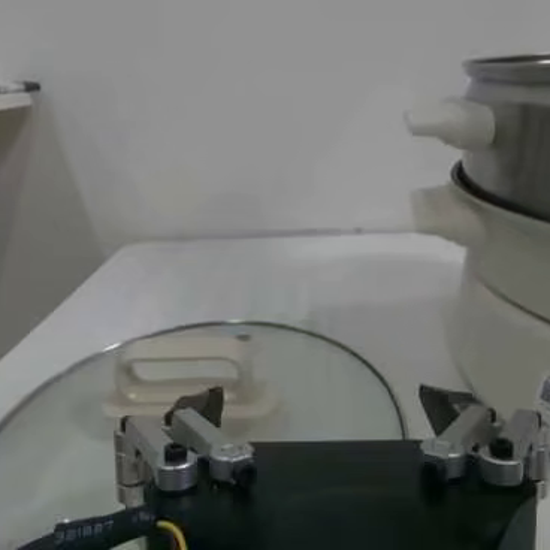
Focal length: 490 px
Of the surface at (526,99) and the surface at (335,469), the surface at (335,469) is lower.
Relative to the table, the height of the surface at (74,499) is 0.0cm.
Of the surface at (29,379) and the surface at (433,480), the surface at (29,379) is lower.
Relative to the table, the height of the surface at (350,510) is 13.3cm.
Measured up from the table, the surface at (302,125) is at 15.2cm.
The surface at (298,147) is 12.3cm above the table.
